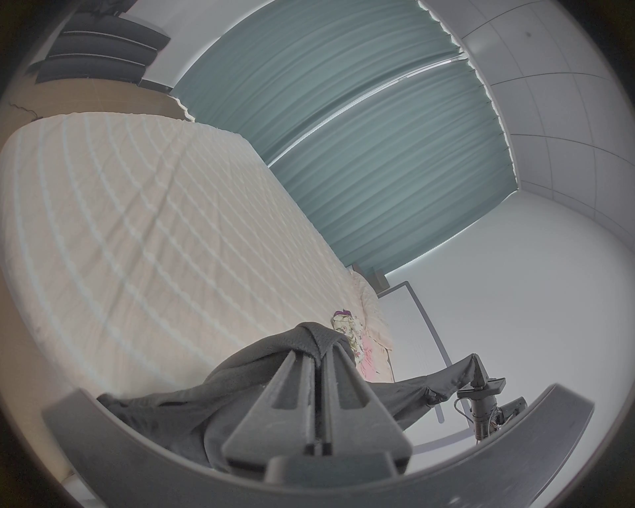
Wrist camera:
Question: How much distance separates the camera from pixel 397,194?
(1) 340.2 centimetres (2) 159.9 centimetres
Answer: 2

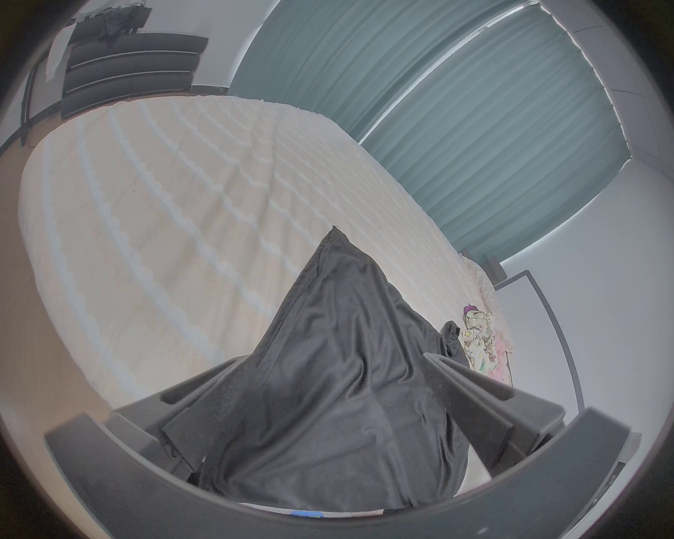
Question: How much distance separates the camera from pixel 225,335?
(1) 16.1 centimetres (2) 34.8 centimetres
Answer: 1

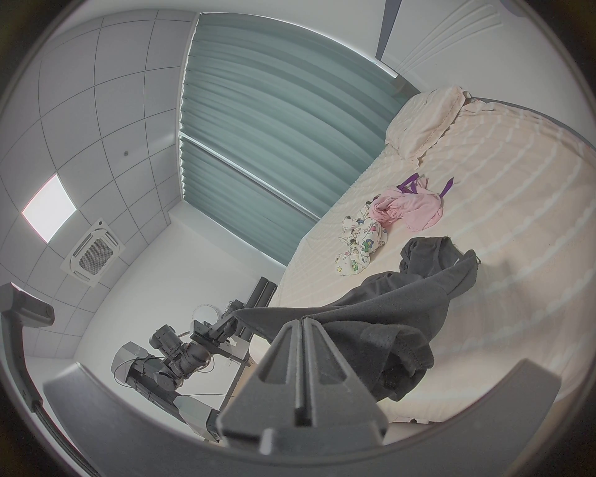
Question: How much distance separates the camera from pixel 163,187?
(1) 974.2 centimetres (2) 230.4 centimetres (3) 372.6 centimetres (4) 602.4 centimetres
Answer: 2

